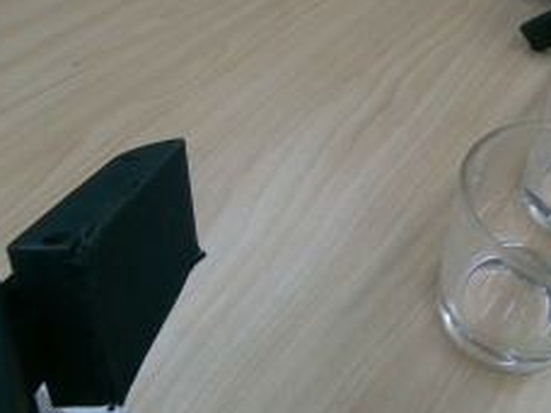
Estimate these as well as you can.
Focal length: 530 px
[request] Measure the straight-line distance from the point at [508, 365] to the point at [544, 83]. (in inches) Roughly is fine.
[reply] 8 in
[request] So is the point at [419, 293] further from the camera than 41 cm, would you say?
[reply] Nope
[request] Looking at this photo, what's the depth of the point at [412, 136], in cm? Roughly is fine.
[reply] 31 cm
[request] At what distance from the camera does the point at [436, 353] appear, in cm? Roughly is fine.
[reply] 23 cm
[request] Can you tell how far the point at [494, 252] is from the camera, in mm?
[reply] 162 mm
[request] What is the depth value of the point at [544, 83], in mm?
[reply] 332 mm
